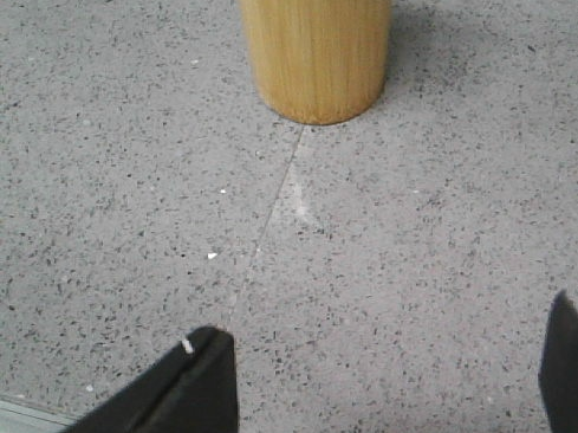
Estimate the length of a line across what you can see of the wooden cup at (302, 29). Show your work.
Actual span ~ 7.5 cm
Edge pixels: (244, 29), (388, 29)
Span in pixels = 388 - 244 = 144 px
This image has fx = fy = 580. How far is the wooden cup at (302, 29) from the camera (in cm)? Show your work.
Distance = focal length * actual span / span in pixels = 580 * 7.5 / 144 = 30.2 cm
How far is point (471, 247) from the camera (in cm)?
30.5
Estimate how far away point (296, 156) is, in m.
0.329
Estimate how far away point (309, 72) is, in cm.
30.3
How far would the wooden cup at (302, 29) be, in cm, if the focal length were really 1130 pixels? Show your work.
Distance = focal length * actual span / span in pixels = 1130 * 7.5 / 144 = 58.9 cm
